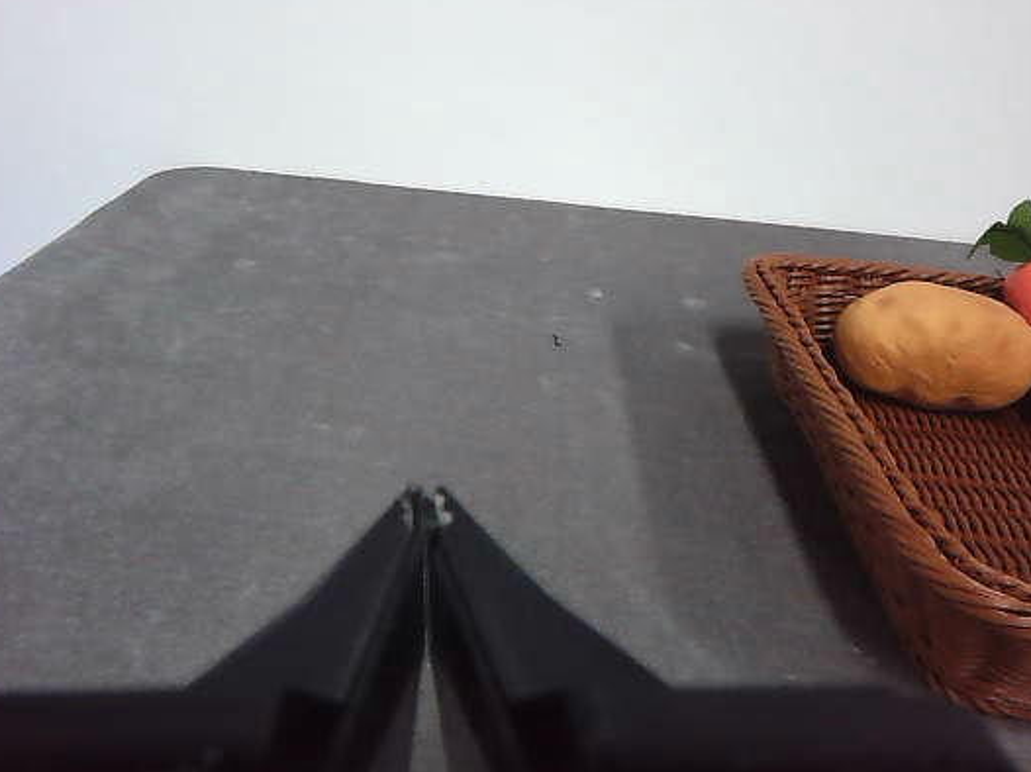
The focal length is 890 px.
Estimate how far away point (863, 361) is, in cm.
45.1
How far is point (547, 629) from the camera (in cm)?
8.9
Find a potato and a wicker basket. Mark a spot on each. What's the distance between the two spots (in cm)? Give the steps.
Potato: at (928, 345), depth ≈ 43.2 cm
Wicker basket: at (932, 469), depth ≈ 40.7 cm
Gap in the image plane ≈ 5.7 cm
Depth gap = 43.2 - 40.7 = 2.5 cm
Total distance = √(gap in the image plane² + depth gap²) = √(5.7² + 2.5²) = 6.2 cm
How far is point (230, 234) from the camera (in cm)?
64.0
